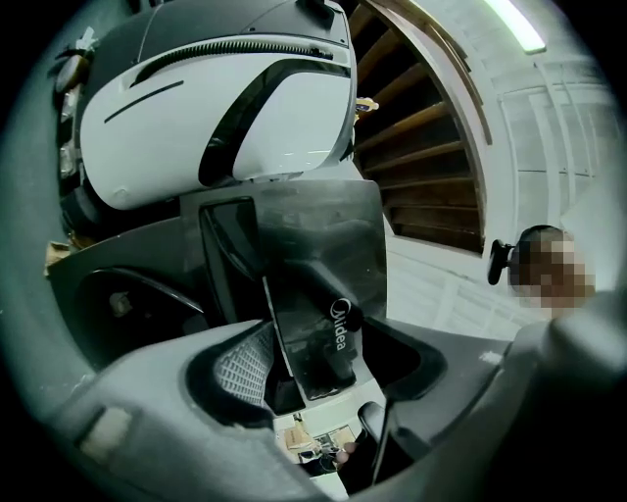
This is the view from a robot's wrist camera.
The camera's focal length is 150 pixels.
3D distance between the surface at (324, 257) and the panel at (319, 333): 6 centimeters
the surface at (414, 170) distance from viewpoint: 115 centimeters
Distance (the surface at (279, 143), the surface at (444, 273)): 189 centimeters
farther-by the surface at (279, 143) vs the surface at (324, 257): 25 centimeters
